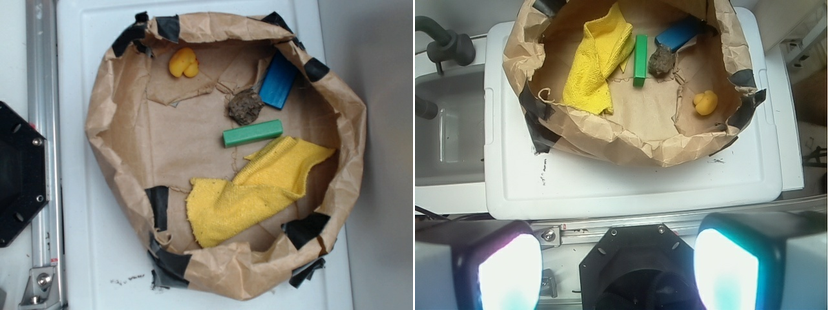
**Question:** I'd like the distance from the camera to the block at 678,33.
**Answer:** 27.5 cm.

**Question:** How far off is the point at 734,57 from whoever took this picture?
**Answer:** 19.2 cm.

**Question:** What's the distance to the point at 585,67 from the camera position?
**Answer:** 26.8 cm.

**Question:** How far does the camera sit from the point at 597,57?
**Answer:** 27.0 cm.

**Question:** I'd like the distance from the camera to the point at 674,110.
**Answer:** 28.7 cm.

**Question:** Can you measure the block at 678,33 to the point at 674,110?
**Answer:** 10.2 cm.

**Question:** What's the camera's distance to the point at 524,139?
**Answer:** 28.2 cm.

